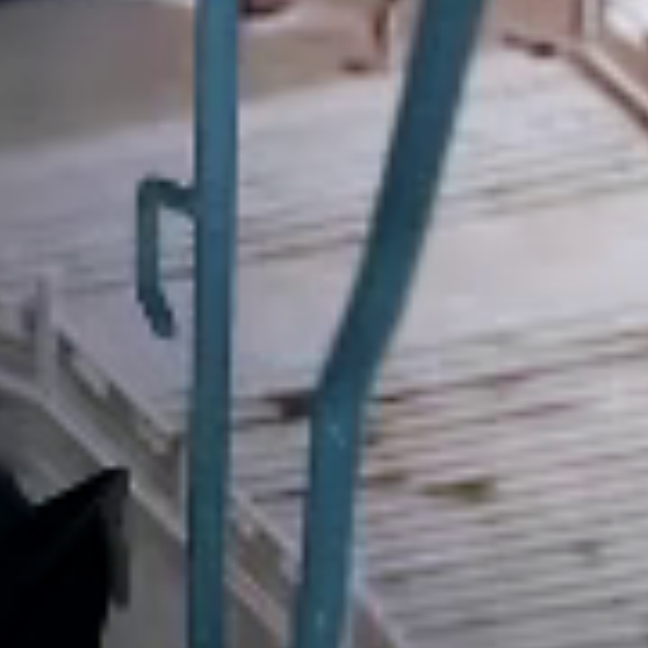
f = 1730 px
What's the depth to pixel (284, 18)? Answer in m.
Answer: 0.244m
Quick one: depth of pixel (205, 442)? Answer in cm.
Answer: 26.6cm
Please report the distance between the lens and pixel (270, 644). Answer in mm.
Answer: 271mm
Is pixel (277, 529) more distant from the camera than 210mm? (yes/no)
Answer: yes
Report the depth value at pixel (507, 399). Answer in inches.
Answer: 9.7in
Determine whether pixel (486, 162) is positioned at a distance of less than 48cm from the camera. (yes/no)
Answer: yes
